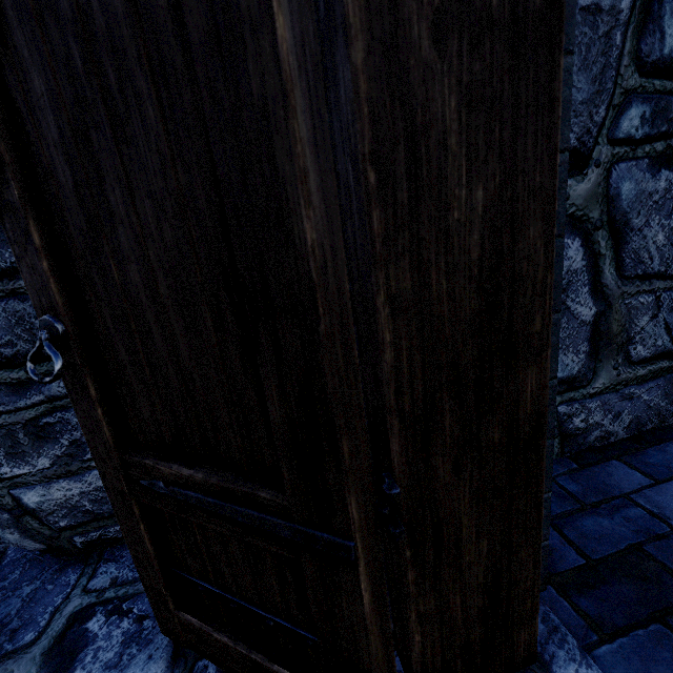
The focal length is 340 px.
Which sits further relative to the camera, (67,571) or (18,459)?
(67,571)

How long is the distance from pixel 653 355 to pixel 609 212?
79cm

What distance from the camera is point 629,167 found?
1.37m

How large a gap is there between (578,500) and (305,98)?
5.82 feet

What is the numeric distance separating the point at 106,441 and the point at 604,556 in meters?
1.65

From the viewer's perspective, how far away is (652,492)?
1414 millimetres

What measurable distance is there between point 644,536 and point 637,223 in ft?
4.11

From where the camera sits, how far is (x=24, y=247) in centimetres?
74

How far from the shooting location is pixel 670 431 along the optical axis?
5.77 feet

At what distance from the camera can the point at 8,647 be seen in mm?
1160

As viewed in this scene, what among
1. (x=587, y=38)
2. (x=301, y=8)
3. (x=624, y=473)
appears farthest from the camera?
(x=624, y=473)

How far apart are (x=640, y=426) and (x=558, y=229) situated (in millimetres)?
1627

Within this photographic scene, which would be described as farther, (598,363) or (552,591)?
(598,363)

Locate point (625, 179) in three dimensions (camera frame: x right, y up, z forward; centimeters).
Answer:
(118, 64, 138)

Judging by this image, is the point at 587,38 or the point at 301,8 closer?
the point at 301,8

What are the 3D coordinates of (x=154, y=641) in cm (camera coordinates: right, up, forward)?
(-60, -101, 111)

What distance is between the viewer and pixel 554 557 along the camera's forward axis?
3.96 ft

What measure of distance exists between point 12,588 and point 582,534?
228cm

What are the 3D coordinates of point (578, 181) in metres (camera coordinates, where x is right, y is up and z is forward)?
(0.96, 0.61, 1.33)

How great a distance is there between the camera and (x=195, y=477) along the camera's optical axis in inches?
29.1

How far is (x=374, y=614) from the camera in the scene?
2.09 ft

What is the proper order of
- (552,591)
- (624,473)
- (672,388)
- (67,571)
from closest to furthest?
(552,591), (67,571), (624,473), (672,388)

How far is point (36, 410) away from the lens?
4.25ft
